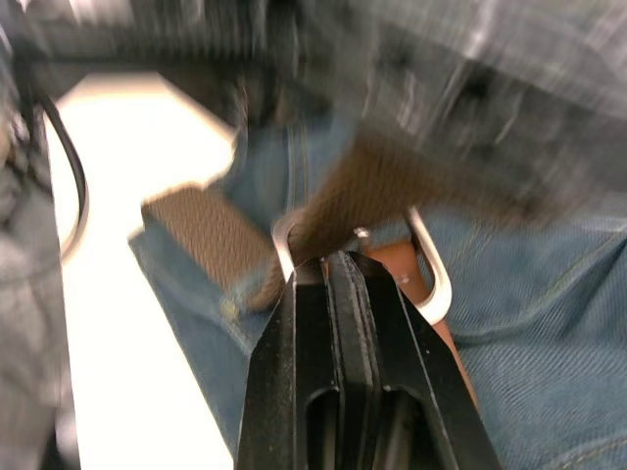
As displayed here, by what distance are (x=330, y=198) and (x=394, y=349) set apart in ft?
0.107

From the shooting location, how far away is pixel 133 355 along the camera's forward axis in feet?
0.686

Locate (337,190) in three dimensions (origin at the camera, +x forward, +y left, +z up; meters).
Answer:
(0.078, -0.005, 0.008)

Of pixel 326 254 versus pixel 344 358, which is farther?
pixel 326 254

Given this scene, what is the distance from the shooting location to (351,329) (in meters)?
0.063

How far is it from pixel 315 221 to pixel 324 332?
0.033 metres

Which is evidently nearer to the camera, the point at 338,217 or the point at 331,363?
the point at 331,363

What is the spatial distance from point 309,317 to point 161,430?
6.22 inches

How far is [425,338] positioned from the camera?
0.065 m

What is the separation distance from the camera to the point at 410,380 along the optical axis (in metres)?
0.061

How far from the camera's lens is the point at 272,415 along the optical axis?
0.054 meters

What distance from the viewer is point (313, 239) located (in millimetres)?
94

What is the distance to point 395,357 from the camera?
0.062 m

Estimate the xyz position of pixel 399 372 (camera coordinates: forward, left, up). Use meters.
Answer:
(0.061, -0.014, -0.022)

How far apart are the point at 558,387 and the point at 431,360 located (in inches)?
3.38

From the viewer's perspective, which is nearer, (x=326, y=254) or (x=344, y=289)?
(x=344, y=289)

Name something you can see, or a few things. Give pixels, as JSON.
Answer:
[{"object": "silver buckle", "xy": [431, 280]}]

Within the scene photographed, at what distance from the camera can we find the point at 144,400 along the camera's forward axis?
0.191m
